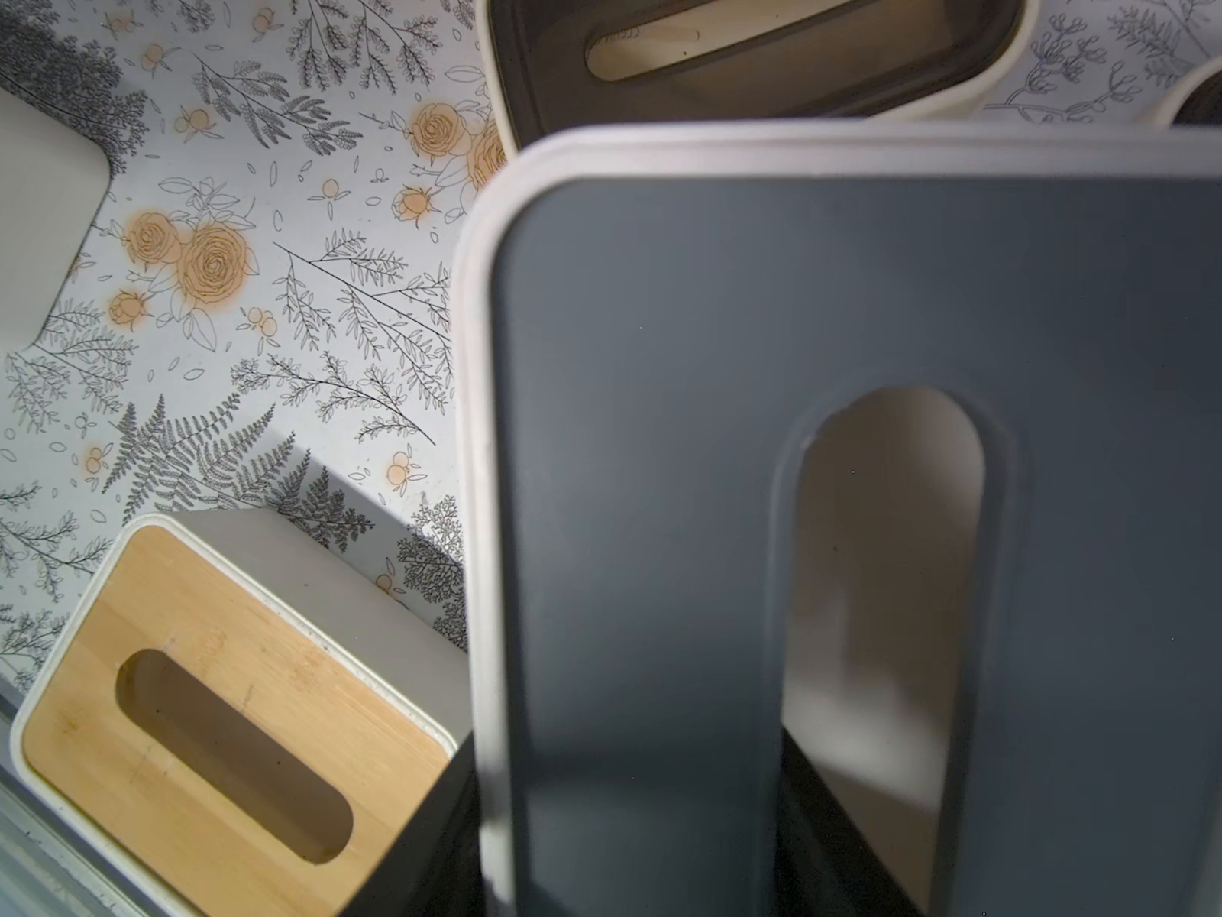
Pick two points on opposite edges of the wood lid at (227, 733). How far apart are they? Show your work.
Actual size ≈ 11.1 cm
Opposite edges: (133, 853), (306, 635)
Size in pixels = √((306 - 133)² + (853 - 635)²) = 278 px
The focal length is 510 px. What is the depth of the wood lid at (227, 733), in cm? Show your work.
Depth = focal length × actual size / size in pixels = 510 × 11.1 / 278 = 20.4 cm
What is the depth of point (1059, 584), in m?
0.072
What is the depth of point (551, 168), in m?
0.063
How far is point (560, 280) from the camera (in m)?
0.065
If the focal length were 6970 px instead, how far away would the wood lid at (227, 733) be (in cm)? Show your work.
Depth = focal length × actual size / size in pixels = 6970 × 11.1 / 278 = 278.3 cm
